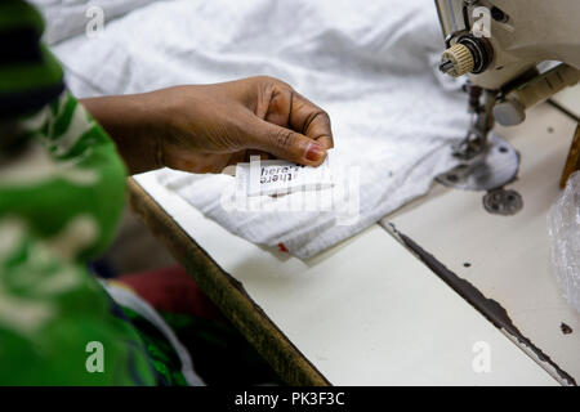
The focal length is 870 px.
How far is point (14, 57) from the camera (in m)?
0.393
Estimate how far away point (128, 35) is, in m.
0.706
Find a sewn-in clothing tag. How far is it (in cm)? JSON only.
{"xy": [281, 177], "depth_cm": 53.7}
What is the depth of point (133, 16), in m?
0.723
